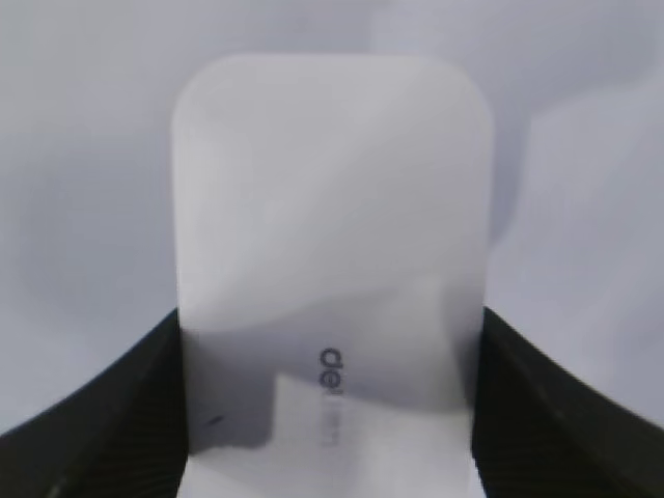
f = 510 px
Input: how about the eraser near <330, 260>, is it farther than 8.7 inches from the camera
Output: No
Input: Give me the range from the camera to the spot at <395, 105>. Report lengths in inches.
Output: 3.7 inches
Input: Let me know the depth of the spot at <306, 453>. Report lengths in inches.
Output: 4.2 inches
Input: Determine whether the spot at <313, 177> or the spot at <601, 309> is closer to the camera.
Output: The spot at <313, 177>
